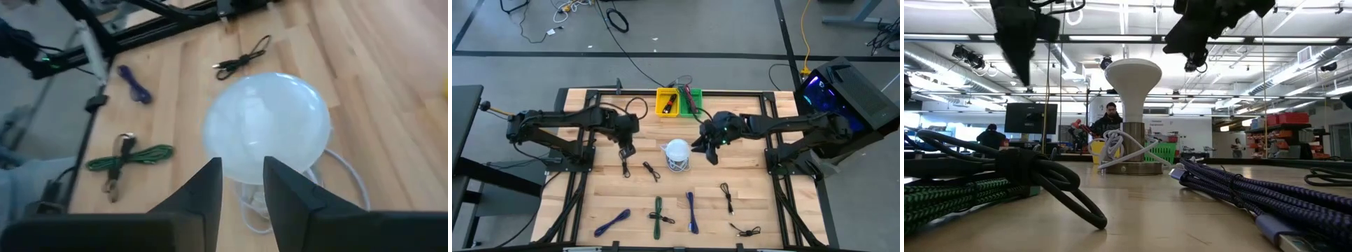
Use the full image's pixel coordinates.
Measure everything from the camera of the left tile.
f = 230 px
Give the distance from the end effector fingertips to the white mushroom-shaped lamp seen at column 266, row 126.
Distance is 2.1 inches.
